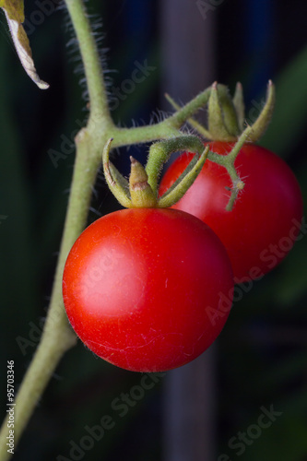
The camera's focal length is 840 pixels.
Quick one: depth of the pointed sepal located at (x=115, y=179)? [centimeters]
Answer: 15.0
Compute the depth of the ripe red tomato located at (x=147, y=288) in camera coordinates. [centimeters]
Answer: 14.2
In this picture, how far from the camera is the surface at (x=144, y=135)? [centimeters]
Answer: 17.3
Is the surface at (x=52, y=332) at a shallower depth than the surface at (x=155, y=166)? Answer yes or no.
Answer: No.
